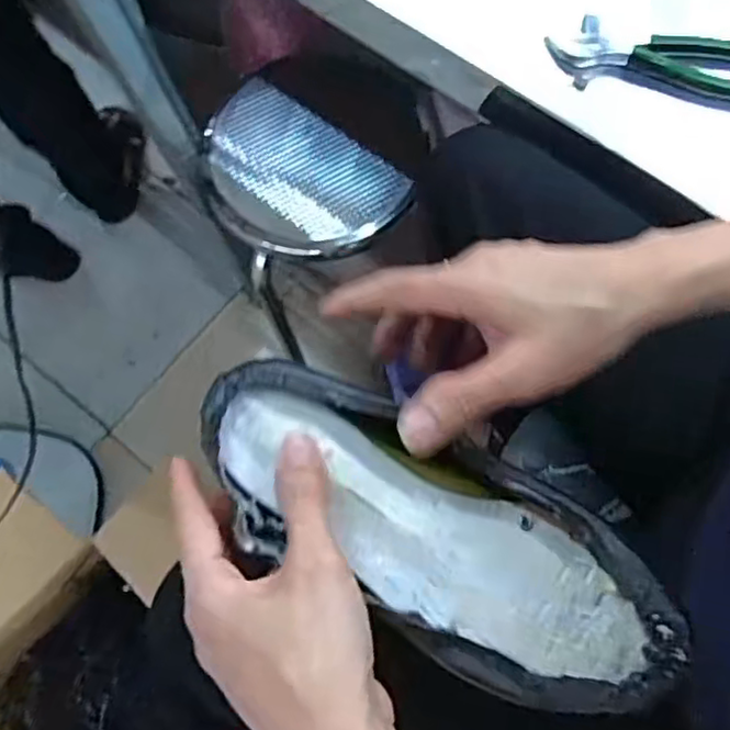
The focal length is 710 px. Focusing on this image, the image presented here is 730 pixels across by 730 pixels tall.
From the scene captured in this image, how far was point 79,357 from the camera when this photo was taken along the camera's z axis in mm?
1306

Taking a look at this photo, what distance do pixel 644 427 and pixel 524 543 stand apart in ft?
0.844

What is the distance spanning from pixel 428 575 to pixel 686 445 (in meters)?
0.293

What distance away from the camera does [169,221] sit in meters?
1.353

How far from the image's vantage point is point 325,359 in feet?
4.350

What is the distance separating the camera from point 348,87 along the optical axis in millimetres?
1051

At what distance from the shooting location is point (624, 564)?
316mm

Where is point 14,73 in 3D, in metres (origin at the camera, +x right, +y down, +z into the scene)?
(-0.521, -0.440, 1.084)

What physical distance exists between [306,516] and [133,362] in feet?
3.559

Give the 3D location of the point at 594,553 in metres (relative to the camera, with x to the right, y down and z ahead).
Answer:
(0.102, 0.083, 0.316)

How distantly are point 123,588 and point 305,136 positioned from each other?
63.9 cm

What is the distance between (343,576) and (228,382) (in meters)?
0.107

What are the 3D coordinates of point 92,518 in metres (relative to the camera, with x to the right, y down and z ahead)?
(-0.422, 0.235, 1.210)

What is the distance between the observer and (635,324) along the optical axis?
0.285m

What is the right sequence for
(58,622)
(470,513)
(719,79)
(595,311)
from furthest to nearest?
(58,622) > (719,79) > (470,513) > (595,311)

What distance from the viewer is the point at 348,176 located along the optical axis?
822 mm

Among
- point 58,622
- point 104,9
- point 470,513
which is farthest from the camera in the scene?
point 58,622

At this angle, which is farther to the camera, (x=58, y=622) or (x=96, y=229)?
(x=96, y=229)

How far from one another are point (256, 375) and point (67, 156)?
1.059 metres

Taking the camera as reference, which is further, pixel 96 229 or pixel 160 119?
pixel 96 229

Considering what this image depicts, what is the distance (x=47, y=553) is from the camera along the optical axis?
993 millimetres

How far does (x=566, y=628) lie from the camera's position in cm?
31.1

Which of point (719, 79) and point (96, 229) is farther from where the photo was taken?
point (96, 229)
